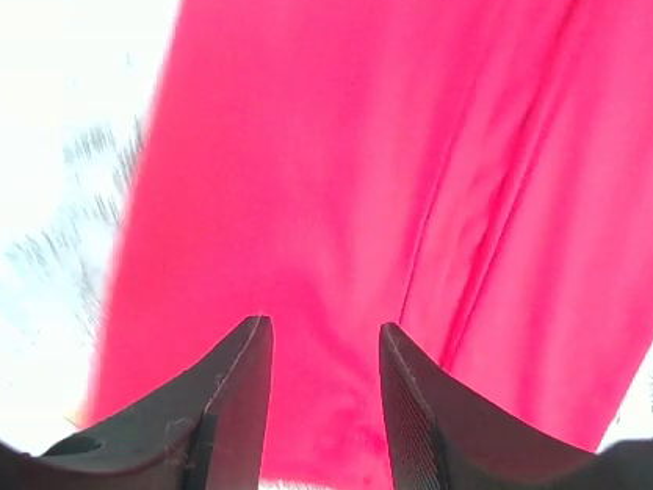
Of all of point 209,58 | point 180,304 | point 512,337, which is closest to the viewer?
point 209,58

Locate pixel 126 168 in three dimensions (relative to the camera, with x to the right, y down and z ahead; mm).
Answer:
(-71, -27, 218)

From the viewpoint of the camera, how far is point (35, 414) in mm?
242

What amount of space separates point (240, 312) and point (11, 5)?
0.430 feet

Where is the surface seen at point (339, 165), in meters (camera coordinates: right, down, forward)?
(0.005, -0.029, 0.228)

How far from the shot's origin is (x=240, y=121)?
0.218 m

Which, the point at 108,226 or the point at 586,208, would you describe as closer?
the point at 108,226

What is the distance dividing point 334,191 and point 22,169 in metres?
0.110

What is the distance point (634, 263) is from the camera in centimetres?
25.8

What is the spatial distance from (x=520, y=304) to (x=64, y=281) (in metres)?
0.181

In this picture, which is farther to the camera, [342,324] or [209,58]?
[342,324]

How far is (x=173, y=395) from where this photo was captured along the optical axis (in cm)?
9.4

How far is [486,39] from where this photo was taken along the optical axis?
0.723ft

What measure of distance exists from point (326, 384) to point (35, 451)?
122 mm

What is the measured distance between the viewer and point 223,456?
79 millimetres

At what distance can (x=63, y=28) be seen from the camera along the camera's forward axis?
20.1 cm

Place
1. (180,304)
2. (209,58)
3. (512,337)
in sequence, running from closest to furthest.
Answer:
(209,58)
(180,304)
(512,337)

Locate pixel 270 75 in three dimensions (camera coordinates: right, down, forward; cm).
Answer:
(-2.0, -5.9, 21.5)

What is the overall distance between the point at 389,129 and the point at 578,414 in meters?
0.160

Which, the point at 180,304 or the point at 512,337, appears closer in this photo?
the point at 180,304

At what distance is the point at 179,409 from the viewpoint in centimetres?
8.8

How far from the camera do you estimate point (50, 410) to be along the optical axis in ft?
0.797

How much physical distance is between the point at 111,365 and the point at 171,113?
0.101 metres
